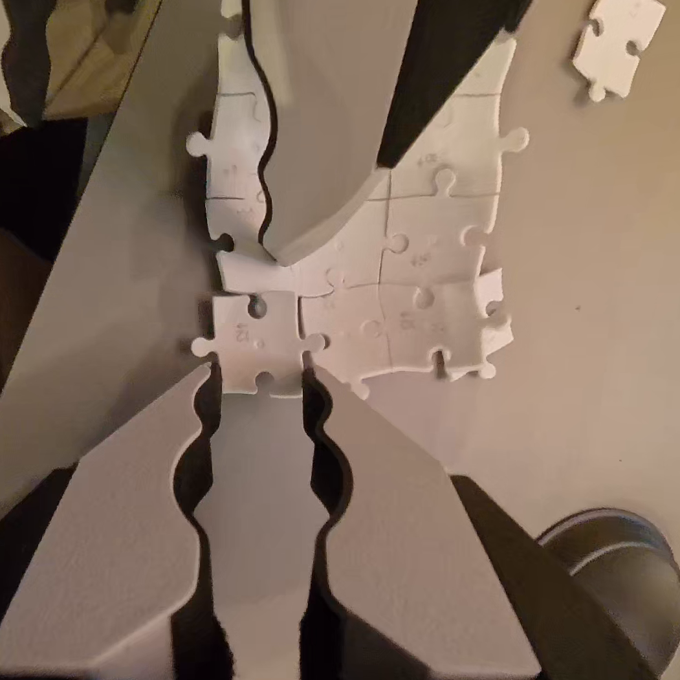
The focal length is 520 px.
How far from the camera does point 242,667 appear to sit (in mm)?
160

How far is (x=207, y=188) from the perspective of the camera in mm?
150

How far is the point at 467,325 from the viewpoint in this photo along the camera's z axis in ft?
0.54

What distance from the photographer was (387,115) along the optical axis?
0.331ft

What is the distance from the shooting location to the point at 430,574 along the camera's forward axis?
7.3 centimetres

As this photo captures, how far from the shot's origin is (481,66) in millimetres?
149

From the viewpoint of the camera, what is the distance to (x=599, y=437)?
0.22 m

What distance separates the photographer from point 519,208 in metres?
0.20

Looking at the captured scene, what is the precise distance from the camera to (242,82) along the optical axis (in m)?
0.15
